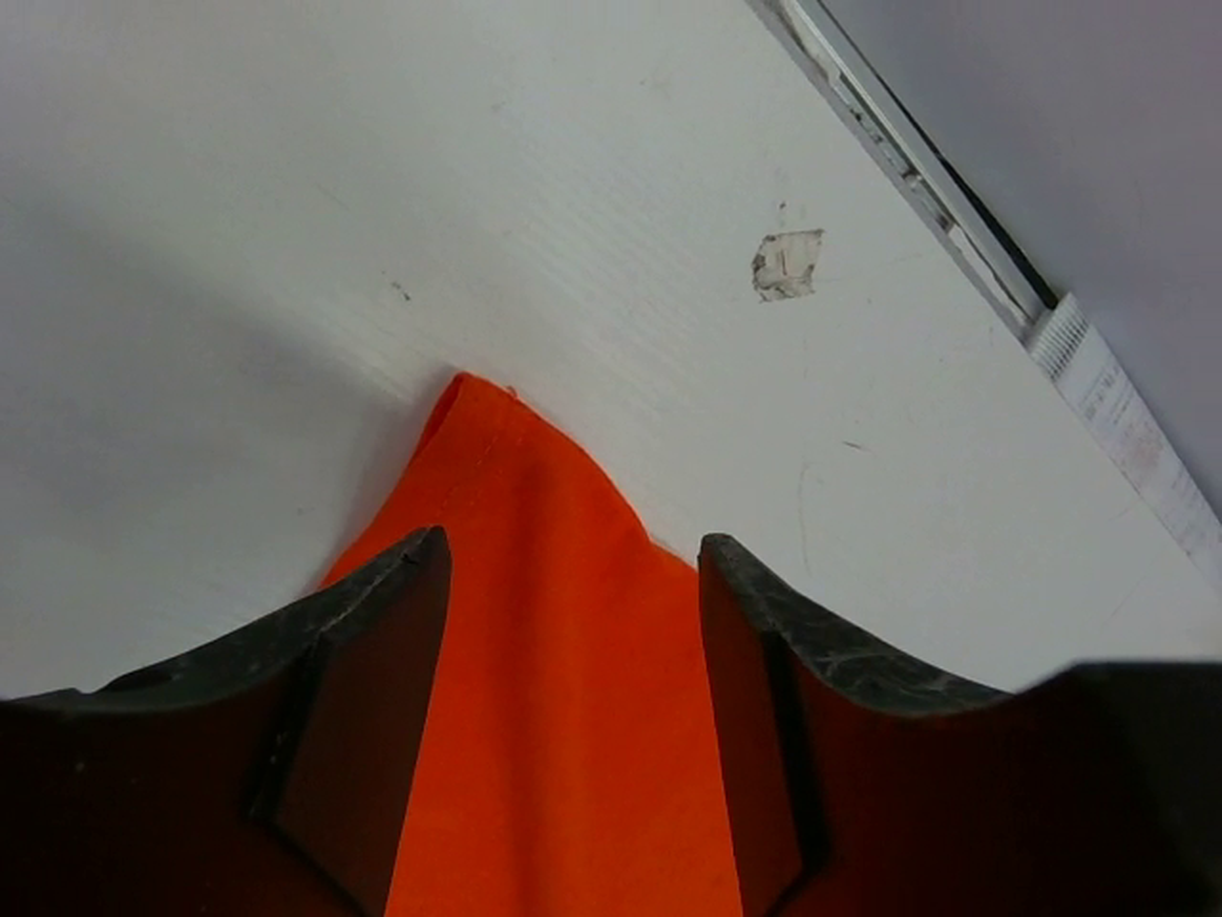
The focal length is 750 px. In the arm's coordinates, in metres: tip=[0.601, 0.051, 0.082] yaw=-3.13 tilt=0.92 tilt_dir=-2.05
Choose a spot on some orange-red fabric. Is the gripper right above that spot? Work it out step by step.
Orange-red fabric: at (566, 793)
Spot straight below the gripper: (469, 511)
Error right in the picture ~ 0.031 m
Error up in the picture ~ -0.089 m
Picture right, in the arm's axes = (cos(yaw), sin(yaw)) = (cos(-3.13), sin(-3.13)) = (-1.000, -0.012)
Picture up, in the arm's axes = (-sin(yaw), cos(yaw)) = (0.012, -1.000)
Move = error right * picture right + error up * picture up = 0.031 * (-1.000, -0.012) + (-0.089) * (0.012, -1.000) = (-0.032, 0.089) m
Goal = tip + move = (0.601, 0.051) + (-0.032, 0.089) = (0.569, 0.140) m
Distance to move = sqrt((-0.032)**2 + 0.089**2) = 0.095 m
Lined up (within 0.02 m)? 0.095 >= 0.02, so no
